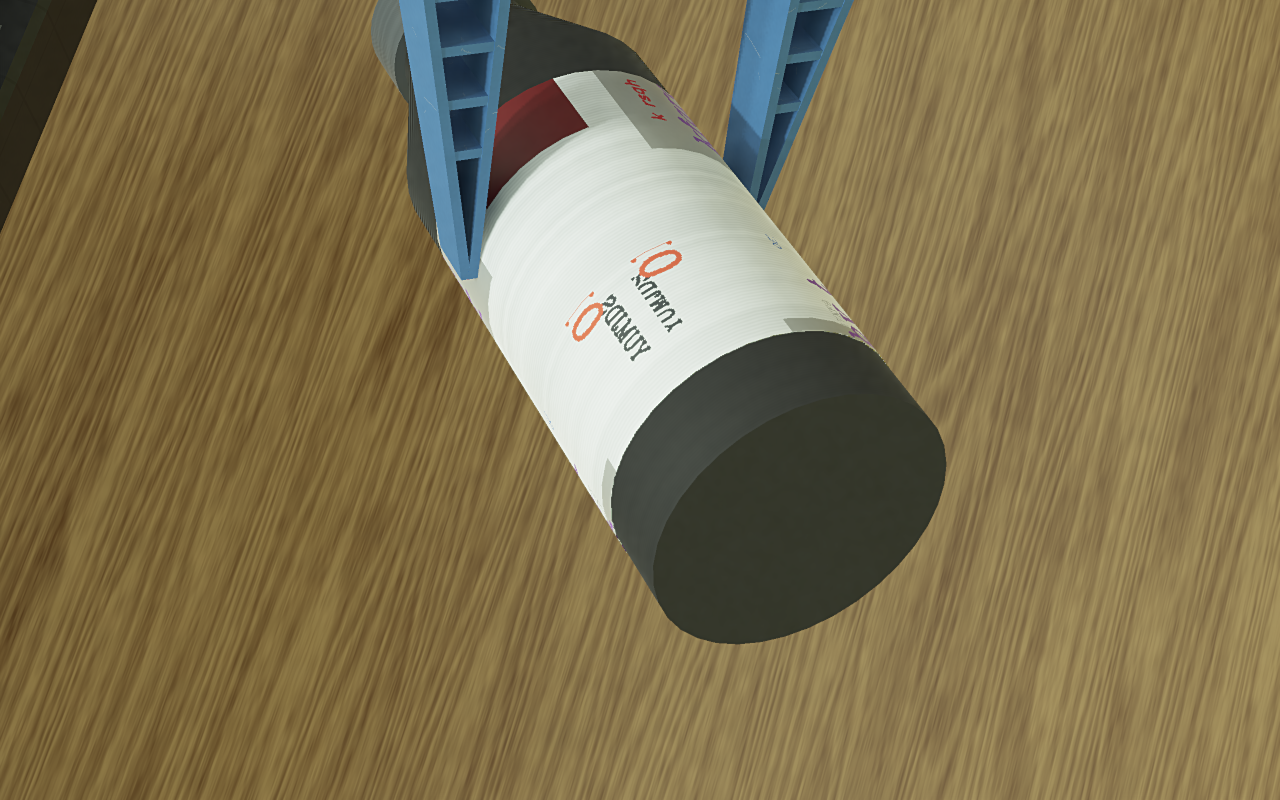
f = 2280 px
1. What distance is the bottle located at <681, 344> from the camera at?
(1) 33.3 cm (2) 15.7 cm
1
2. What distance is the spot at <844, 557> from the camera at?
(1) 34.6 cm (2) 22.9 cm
1
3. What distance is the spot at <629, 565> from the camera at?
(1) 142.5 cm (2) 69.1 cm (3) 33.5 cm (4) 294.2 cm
1
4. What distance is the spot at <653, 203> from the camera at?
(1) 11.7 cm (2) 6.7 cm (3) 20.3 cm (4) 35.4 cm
4
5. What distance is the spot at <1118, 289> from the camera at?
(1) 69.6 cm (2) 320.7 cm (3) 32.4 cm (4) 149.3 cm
4
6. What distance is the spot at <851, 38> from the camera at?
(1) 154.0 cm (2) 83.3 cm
1
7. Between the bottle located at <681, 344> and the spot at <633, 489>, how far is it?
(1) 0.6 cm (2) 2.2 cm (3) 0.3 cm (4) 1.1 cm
2
